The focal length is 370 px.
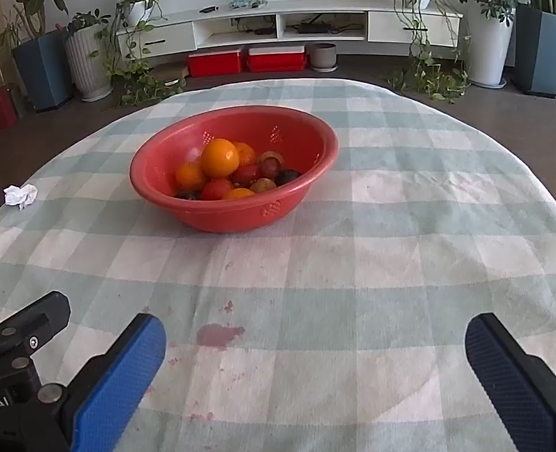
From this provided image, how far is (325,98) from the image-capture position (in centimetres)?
55.0

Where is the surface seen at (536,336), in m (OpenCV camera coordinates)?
(0.184, 0.083, 0.207)

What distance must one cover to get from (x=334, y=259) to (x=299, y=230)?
4.6 centimetres

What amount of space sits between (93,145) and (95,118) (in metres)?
1.688

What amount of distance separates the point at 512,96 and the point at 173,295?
217.1cm

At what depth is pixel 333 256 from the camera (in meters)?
0.294

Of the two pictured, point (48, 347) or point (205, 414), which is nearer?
point (205, 414)

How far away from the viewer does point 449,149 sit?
0.408 meters

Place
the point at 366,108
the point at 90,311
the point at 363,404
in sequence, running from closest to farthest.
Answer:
the point at 363,404, the point at 90,311, the point at 366,108

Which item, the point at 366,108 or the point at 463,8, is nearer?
the point at 366,108

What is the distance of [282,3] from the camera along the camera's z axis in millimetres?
1889

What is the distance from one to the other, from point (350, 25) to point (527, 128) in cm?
119.5

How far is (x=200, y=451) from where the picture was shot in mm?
183

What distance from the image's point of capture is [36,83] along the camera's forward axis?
80.15 inches

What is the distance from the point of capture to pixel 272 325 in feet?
0.824

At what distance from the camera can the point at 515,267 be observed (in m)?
0.256

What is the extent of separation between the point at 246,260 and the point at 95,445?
241 millimetres

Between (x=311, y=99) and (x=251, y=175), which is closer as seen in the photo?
(x=251, y=175)

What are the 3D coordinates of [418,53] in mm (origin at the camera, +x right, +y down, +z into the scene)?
(760, -949, 1746)

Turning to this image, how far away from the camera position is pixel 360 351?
0.227m

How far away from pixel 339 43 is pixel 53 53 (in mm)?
1961

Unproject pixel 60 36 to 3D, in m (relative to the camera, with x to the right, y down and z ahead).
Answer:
(-1.542, -1.267, 1.949)

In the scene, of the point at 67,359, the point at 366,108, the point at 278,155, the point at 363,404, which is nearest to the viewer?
the point at 363,404
